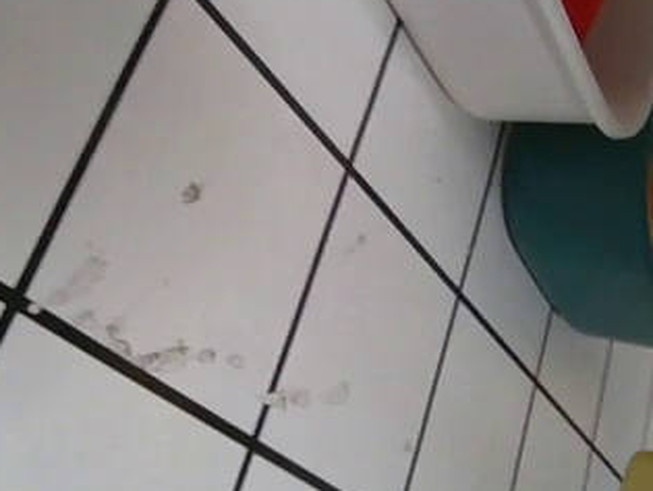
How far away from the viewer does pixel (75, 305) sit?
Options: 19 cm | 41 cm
19 cm

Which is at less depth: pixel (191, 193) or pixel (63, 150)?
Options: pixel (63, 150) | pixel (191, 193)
pixel (63, 150)

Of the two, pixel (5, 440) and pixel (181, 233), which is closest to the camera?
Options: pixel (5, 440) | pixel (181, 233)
pixel (5, 440)

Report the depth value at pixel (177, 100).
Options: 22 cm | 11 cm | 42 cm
22 cm

